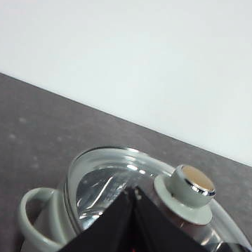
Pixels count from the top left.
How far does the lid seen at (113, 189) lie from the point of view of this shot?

40.7 cm, roughly.

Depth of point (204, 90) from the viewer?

It's 96.7 cm away.

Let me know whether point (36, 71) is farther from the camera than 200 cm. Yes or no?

no

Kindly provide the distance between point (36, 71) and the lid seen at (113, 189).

I'd say 50.6 cm.

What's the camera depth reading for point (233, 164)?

Looks like 111.9 cm.

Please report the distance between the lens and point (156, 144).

90.9 cm from the camera.

